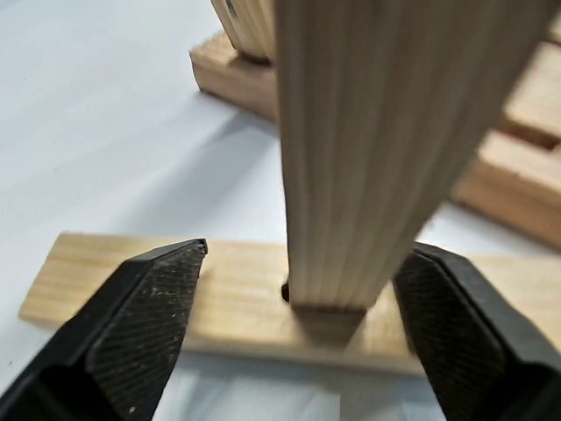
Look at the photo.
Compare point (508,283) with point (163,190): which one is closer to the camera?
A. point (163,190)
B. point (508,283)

B

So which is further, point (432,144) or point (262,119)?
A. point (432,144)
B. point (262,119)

B

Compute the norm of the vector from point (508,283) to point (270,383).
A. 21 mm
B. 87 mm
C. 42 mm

B

